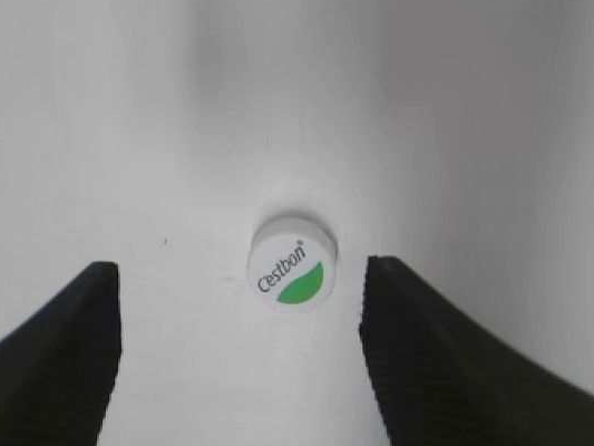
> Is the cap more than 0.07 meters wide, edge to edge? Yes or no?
No.
